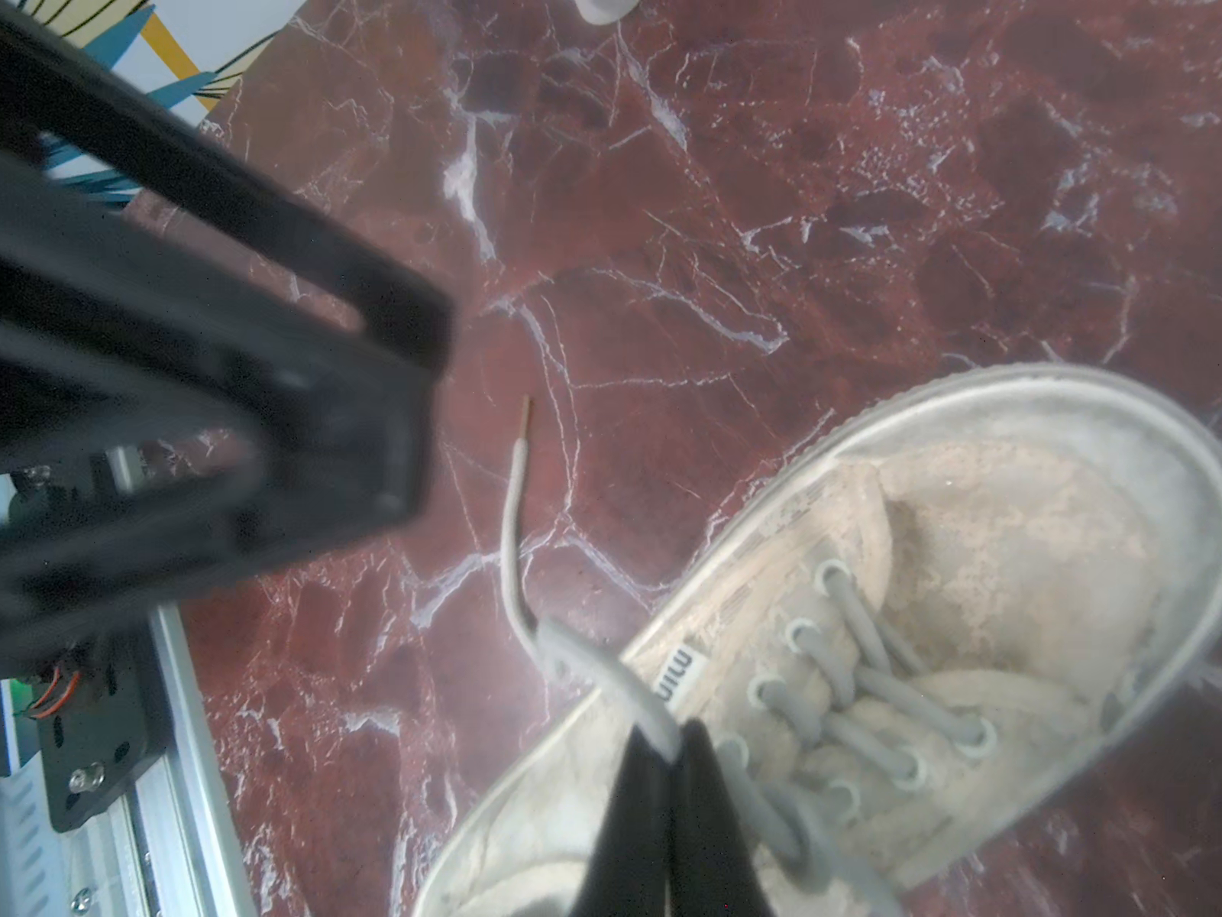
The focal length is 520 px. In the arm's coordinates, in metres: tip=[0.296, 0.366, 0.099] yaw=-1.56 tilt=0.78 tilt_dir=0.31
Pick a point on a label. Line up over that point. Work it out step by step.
Label: at (683, 675)
Spot straight below the gripper: (698, 716)
Gap right in the image ≈ -0.004 m
Gap up in the image ≈ 0.008 m
Image right, in the arm's axes = (cos(yaw), sin(yaw)) = (cos(-1.56), sin(-1.56)) = (0.011, -1.000)
Image up, in the arm's axes = (-sin(yaw), cos(yaw)) = (1.000, 0.011)
Move = gap right * image right + gap up * image up = -0.004 * (0.011, -1.000) + 0.008 * (1.000, 0.011) = (0.008, 0.004) m
Target = tip + move = (0.296, 0.366) + (0.008, 0.004) = (0.304, 0.370) m
Distance to move = sqrt(0.008^2 + 0.004^2) = 0.009 m
Lined up before moving (within 0.02 m)? 0.009 < 0.02, so yes
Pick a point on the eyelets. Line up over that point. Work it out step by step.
Eyelets: at (803, 634)
Spot straight below the gripper: (698, 716)
Gap right in the image ≈ 0.024 m
Gap up in the image ≈ 0.018 m
Image right, in the arm's axes = (cos(yaw), sin(yaw)) = (cos(-1.56), sin(-1.56)) = (0.011, -1.000)
Image up, in the arm's axes = (-sin(yaw), cos(yaw)) = (1.000, 0.011)
Move = gap right * image right + gap up * image up = 0.024 * (0.011, -1.000) + 0.018 * (1.000, 0.011) = (0.018, -0.024) m
Target = tip + move = (0.296, 0.366) + (0.018, -0.024) = (0.314, 0.342) m
Distance to move = sqrt(0.018^2 + (-0.024)^2) = 0.030 m
Lined up before moving (within 0.02 m)? 0.030 >= 0.02, so no
